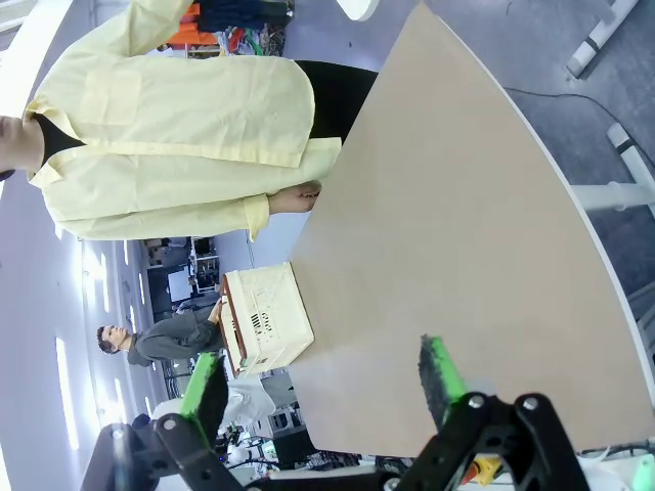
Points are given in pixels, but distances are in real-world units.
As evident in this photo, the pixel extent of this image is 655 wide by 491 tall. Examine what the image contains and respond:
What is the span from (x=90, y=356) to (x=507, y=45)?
4564mm

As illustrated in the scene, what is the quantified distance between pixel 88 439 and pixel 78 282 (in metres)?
1.856

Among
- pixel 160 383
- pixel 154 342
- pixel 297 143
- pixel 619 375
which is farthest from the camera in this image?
pixel 160 383

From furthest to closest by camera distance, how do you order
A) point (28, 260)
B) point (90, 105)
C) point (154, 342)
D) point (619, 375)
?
point (28, 260) → point (154, 342) → point (90, 105) → point (619, 375)

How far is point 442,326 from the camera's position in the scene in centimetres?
51.1

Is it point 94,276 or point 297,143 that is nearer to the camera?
point 297,143

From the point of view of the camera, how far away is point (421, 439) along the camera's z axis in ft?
1.955

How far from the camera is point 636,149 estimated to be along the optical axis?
0.749 metres

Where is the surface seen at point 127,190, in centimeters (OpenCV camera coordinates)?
(-38.2, -11.9, 62.9)

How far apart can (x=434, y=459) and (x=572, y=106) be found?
4.098 feet

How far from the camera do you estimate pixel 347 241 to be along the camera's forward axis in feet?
2.431

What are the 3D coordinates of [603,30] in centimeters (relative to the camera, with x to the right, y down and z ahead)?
(80.4, -64.7, 69.9)

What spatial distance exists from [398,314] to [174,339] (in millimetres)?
1733

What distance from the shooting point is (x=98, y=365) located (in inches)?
145.46

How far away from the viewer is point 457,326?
1.576 feet

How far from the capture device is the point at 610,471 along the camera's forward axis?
339 mm

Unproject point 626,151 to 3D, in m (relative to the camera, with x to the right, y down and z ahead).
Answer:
(0.861, -0.290, 0.773)

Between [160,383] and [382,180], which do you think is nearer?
[382,180]

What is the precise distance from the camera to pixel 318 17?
7.419 feet

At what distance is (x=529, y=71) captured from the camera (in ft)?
3.387

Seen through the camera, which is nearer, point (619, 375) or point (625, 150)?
point (619, 375)

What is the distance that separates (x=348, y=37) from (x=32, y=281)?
3174 millimetres

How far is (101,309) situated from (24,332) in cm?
236.3
